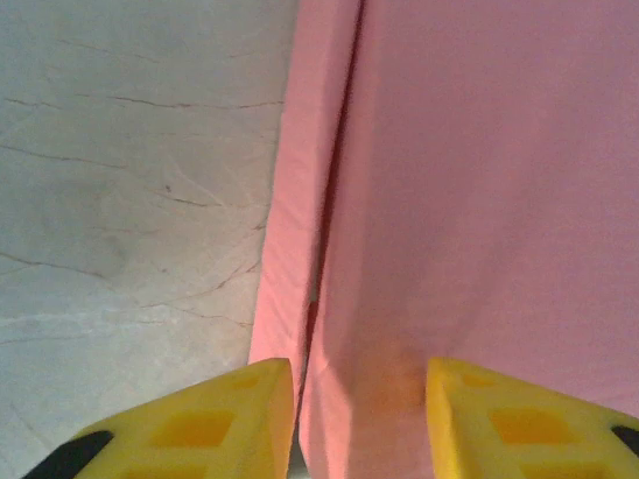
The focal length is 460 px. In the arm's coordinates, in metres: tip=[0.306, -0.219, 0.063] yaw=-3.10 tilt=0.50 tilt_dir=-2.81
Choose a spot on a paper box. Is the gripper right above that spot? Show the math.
Paper box: at (538, 185)
Going straight down, the gripper lands at: (311, 321)
Error right in the image ≈ 0.079 m
Error up in the image ≈ 0.024 m
Image right, in the arm's axes = (cos(yaw), sin(yaw)) = (cos(-3.10), sin(-3.10)) = (-0.999, -0.042)
Image up, in the arm's axes = (-sin(yaw), cos(yaw)) = (0.042, -0.999)
Move = error right × image right + error up × image up = 0.079 × (-0.999, -0.042) + 0.024 × (0.042, -0.999) = (-0.078, -0.027) m
Target = tip + move = (0.306, -0.219) + (-0.078, -0.027) = (0.228, -0.246) m
Length of the move = √((-0.078)² + (-0.027)²) = 0.083 m
Lined up (within 0.02 m)? 0.083 ≥ 0.02, so no
